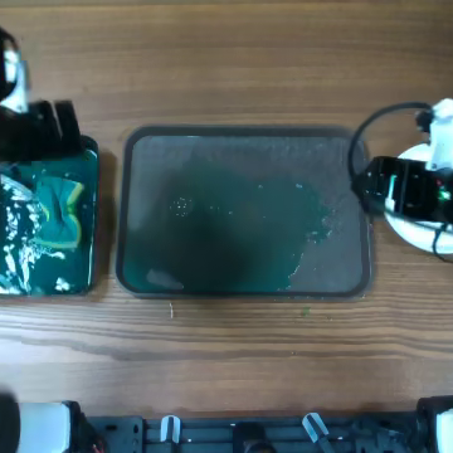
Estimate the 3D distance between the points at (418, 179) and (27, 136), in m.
0.43
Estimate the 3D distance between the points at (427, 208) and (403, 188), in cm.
3.5
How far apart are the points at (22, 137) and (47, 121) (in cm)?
5.9
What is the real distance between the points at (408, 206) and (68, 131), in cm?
40.4
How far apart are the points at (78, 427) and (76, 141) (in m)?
0.35
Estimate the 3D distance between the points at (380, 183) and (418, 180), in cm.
4.0
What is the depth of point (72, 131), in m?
0.69
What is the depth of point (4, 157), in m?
0.62
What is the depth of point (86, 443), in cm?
71.3
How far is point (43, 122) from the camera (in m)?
0.67
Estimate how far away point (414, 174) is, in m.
0.63
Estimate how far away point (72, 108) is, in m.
0.69
